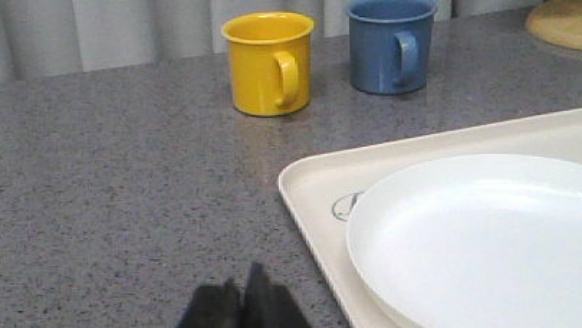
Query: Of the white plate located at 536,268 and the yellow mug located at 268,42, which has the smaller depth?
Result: The white plate
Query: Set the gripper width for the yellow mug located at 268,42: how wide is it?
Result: Roughly 7 centimeters
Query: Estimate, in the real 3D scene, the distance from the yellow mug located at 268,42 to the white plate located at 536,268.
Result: Roughly 27 centimeters
